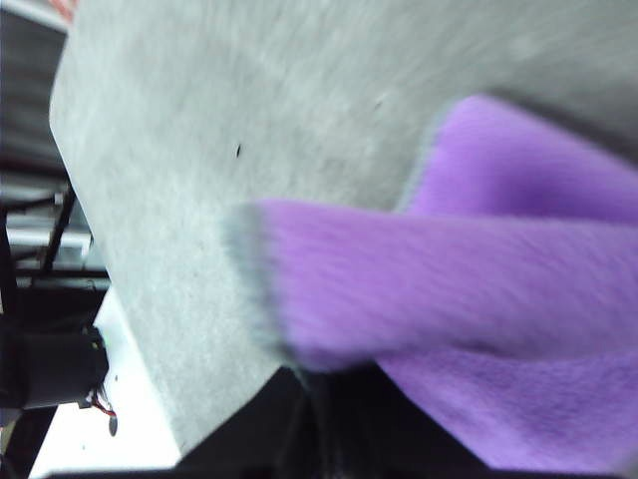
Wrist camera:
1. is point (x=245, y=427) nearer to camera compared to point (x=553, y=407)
yes
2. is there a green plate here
no
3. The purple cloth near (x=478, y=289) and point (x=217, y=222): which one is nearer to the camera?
the purple cloth near (x=478, y=289)
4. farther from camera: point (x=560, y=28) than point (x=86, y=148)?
no
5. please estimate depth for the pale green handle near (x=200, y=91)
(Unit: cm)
pale green handle not visible
